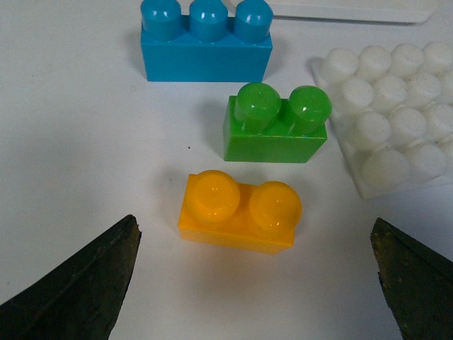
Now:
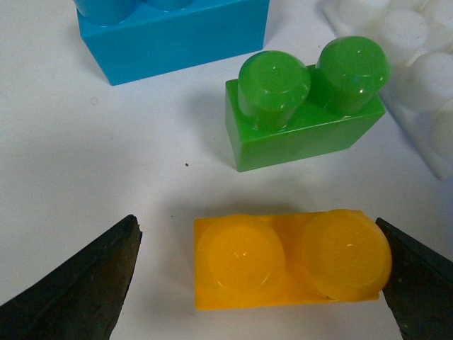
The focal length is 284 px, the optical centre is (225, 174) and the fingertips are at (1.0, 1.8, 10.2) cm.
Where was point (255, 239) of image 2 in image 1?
[225, 183]
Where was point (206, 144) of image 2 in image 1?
[206, 137]
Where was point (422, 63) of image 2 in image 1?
[362, 116]
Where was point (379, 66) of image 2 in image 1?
[325, 107]
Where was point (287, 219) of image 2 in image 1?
[246, 187]
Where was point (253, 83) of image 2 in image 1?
[245, 99]
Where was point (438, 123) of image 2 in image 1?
[368, 160]
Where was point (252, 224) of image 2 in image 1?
[225, 176]
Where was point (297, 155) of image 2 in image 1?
[267, 158]
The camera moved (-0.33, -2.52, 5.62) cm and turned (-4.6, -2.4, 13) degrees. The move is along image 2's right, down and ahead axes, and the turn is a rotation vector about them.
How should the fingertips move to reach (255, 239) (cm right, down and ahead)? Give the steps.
Match in image 1: (225, 183)
Lens distortion: small
With the camera's turn undone = (225, 183) rotated by (4.6, 2.4, -13) degrees = (236, 159)
Parallax in y = 159 − 239 = -80 px
Pixels from centre = 159 − 174 = -15 px
Depth = (focal length × move down − pixels from centre × move ahead) ÷ parallax = (284 × (-2.52) − (-15) × 5.62) ÷ (-80) = (-715.68 − (-84.3)) ÷ (-80) = -631.38 ÷ (-80) = 7.9 cm
Right of the camera = (x − centre x) × depth ÷ focal length = (255 − 225) × 7.9 ÷ 284 = 0.8 cm
Down from the camera = (y − centre y) × depth ÷ focal length = (239 − 174) × 7.9 ÷ 284 = 1.8 cm
From the fingertips = (right, down, depth) − fingertips = (0.8, 1.8, 7.9) − (1.0, 1.8, 10.2) = (-0.2, 0.0, -2.3) cm
Would the fingertips close on that exact spot? maybe
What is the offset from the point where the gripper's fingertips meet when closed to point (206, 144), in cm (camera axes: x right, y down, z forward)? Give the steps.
Match in image 1: (206, 137)
Lens distortion: small
With the camera's turn undone = (206, 137) rotated by (4.6, 2.4, -13) degrees = (207, 118)
Parallax in y = 118 − 144 = -26 px
Pixels from centre = 118 − 174 = -56 px
Depth = (focal length × move down − pixels from centre × move ahead) ÷ parallax = (284 × (-2.52) − (-56) × 5.62) ÷ (-26) = (-715.68 − (-314.72)) ÷ (-26) = -400.96 ÷ (-26) = 15.4 cm
Right of the camera = (x − centre x) × depth ÷ focal length = (206 − 225) × 15.4 ÷ 284 = -1.0 cm
Down from the camera = (y − centre y) × depth ÷ focal length = (144 − 174) × 15.4 ÷ 284 = -1.6 cm
From the fingertips = (right, down, depth) − fingertips = (-1.0, -1.6, 15.4) − (1.0, 1.8, 10.2) = (-2.0, -3.4, 5.2) cm
Would the fingertips close on that exact spot? no
